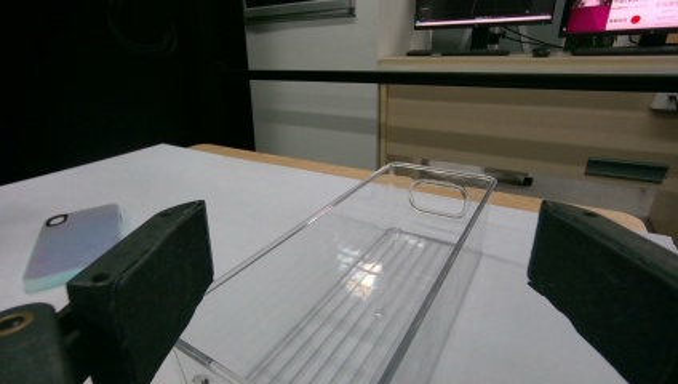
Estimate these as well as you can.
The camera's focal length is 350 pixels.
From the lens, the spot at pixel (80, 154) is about 1225 mm away.
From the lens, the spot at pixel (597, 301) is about 75 mm away.
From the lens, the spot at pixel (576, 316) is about 81 mm away.
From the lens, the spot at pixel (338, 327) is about 238 mm away.
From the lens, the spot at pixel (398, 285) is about 278 mm away.
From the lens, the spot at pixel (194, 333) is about 167 mm away.
